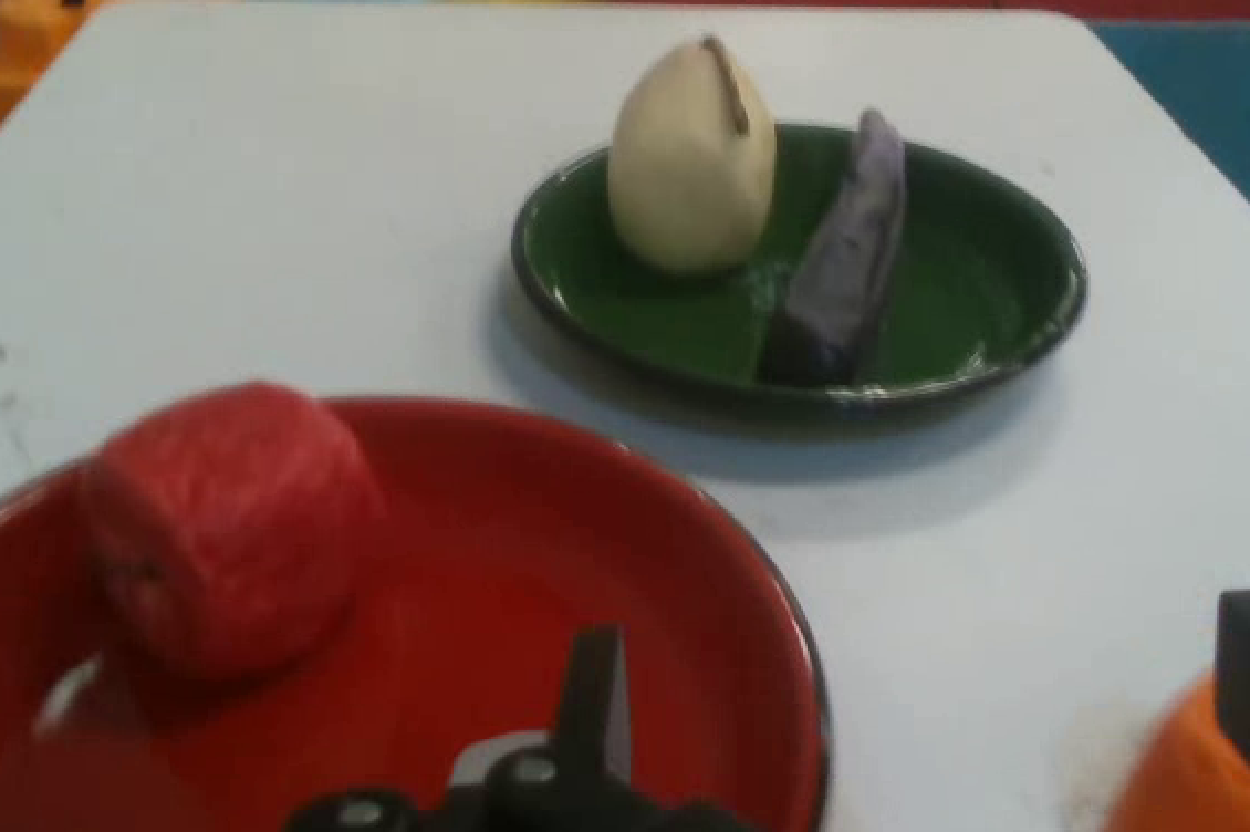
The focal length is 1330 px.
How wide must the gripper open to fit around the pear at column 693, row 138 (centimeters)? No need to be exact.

7 centimeters.

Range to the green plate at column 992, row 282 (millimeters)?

551 millimeters.

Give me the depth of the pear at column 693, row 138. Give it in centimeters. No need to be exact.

51 centimeters.

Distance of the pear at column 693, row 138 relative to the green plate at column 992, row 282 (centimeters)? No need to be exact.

14 centimeters.

